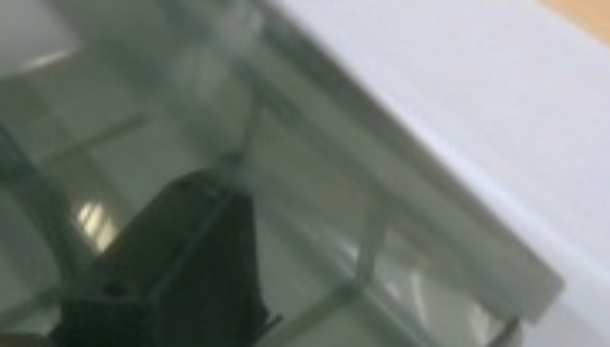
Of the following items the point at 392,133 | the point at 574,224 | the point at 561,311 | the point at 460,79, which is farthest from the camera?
the point at 460,79

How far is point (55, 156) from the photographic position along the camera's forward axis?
0.796ft

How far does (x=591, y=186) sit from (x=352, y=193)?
0.096 m

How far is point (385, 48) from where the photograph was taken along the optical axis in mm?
293

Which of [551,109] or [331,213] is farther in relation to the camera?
[551,109]

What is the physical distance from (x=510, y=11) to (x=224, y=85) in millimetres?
143

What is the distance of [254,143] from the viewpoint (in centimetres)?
24.0

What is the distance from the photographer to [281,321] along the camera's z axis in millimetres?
203

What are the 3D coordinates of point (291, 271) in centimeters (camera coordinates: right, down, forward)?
(-0.3, 2.8, 21.4)

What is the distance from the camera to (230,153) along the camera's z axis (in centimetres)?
24.6

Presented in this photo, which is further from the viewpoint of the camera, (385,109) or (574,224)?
(385,109)

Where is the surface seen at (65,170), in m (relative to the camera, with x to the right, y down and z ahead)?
(-0.072, -0.001, 0.239)

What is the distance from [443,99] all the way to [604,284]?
0.308 feet

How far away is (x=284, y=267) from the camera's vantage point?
8.47 inches

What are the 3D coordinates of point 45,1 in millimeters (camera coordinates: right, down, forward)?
(-85, -58, 259)

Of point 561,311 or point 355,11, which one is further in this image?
point 355,11

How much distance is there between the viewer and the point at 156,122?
0.836 feet

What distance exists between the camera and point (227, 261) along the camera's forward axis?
88mm

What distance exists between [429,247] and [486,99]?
10.4 centimetres

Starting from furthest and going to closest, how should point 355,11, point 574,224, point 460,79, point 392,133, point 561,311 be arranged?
point 355,11 → point 460,79 → point 392,133 → point 574,224 → point 561,311

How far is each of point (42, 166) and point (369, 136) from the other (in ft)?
0.344

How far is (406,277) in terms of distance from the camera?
0.203m

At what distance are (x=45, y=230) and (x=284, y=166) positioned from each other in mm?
69
